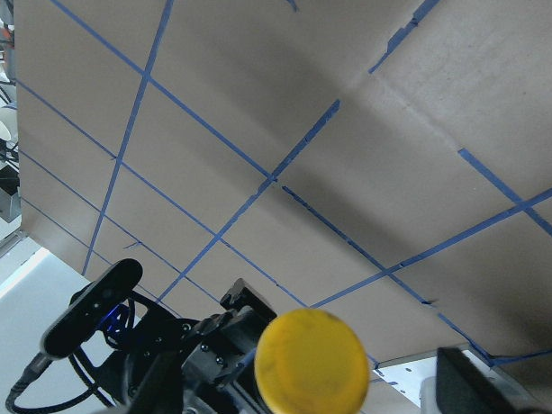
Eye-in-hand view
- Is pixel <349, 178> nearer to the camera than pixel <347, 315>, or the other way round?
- Pixel <349, 178>
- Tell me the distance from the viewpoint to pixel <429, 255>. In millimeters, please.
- 608 millimetres
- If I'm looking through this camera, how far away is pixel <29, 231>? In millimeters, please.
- 1315 millimetres
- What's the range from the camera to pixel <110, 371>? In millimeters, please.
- 306 millimetres
